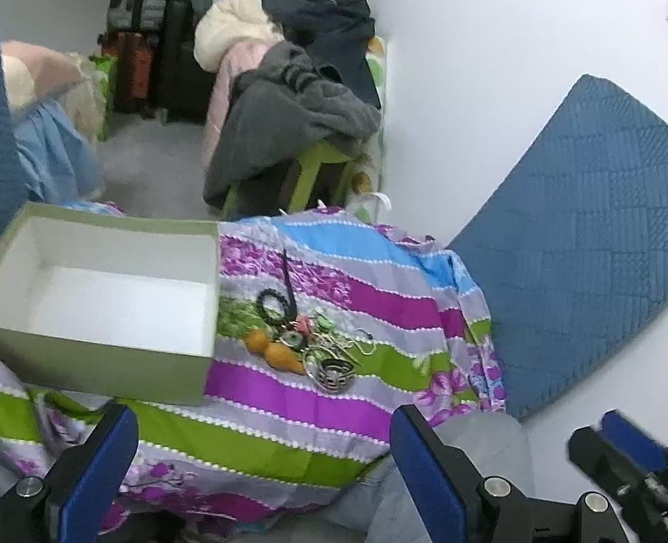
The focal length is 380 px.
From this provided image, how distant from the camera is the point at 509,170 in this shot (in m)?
0.662

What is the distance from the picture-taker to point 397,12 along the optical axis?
105.1cm

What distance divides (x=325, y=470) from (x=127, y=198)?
1.147m

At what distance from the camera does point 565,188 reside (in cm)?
51.3

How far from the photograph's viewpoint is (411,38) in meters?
0.982

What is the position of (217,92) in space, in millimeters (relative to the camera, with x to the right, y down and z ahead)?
(-387, -646, 1218)

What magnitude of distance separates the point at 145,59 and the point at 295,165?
1047mm

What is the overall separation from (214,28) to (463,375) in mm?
1347

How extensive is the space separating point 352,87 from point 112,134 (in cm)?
108.0

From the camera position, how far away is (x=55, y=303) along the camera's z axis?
0.378 meters

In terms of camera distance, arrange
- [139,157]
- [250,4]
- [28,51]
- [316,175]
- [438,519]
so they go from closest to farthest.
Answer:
[438,519], [28,51], [316,175], [250,4], [139,157]

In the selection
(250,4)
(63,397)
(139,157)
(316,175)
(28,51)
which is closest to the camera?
(63,397)

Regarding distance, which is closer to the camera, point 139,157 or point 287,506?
point 287,506

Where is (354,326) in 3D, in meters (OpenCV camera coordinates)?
(0.031, 0.078, 0.549)

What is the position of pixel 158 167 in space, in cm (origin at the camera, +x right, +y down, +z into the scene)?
(-66.6, -42.3, 134.9)

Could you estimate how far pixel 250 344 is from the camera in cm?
43.1

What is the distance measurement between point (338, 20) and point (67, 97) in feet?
2.837

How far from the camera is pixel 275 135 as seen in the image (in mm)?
889

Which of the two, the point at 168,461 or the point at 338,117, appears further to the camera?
the point at 338,117

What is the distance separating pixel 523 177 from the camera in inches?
23.15

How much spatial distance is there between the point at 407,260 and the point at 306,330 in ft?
0.856

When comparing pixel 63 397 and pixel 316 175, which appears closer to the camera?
pixel 63 397

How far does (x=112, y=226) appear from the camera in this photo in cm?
38.0
